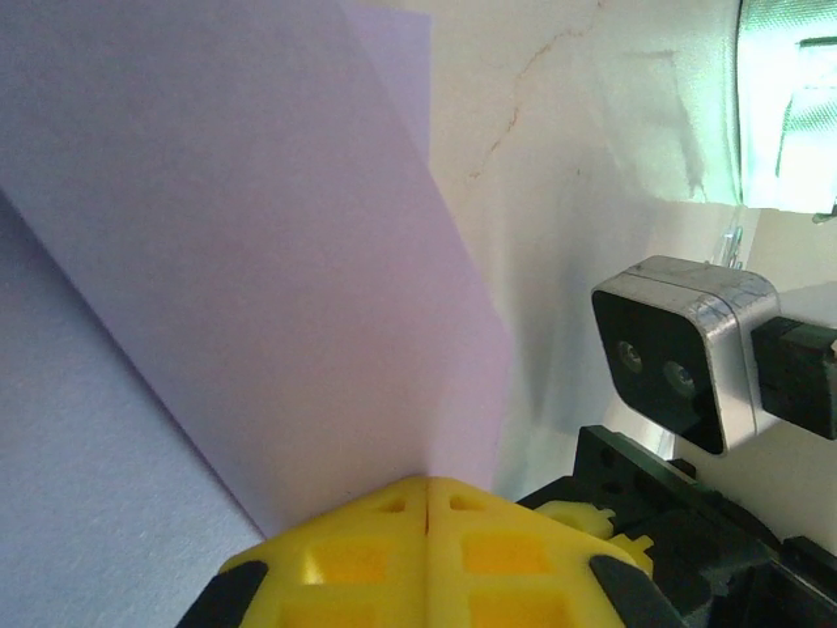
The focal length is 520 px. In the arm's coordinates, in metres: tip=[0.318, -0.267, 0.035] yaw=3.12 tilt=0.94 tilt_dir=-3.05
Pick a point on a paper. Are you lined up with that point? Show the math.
Paper: at (262, 262)
Spot straight below the gripper: (360, 471)
Offset right in the picture ≈ -0.017 m
Offset up in the picture ≈ 0.047 m
Picture right, in the arm's axes = (cos(yaw), sin(yaw)) = (cos(3.12), sin(3.12)) = (-1.000, 0.022)
Picture up, in the arm's axes = (-sin(yaw), cos(yaw)) = (-0.022, -1.000)
Move = offset right × picture right + offset up × picture up = -0.017 × (-1.000, 0.022) + 0.047 × (-0.022, -1.000) = (0.016, -0.047) m
Target = tip + move = (0.318, -0.267) + (0.016, -0.047) = (0.334, -0.314) m
Distance to move = √(0.016² + (-0.047)²) = 0.050 m
Lined up (within 0.02 m)? 0.050 ≥ 0.02, so no
